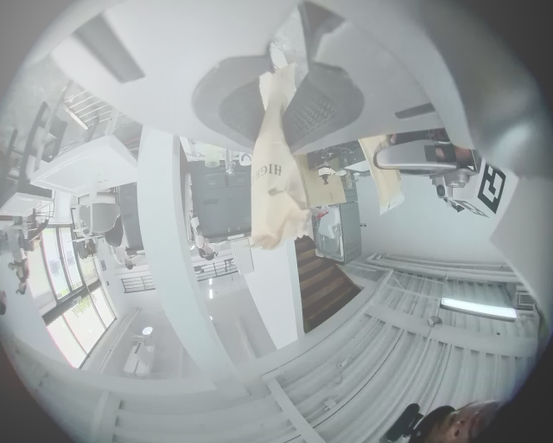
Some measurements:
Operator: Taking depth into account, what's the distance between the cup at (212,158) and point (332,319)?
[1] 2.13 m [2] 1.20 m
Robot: 1
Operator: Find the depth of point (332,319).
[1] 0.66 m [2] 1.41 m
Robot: 2
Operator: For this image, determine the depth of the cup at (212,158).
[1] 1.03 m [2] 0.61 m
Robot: 2
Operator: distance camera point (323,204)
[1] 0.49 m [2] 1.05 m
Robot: 2
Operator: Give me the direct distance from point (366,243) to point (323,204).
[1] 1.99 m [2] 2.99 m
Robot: 2
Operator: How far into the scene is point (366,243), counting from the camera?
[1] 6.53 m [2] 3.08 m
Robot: 2
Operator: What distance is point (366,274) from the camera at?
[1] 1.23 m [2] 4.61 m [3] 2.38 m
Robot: 3
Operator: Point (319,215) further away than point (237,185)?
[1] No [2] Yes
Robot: 2
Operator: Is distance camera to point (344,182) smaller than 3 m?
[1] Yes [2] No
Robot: 1
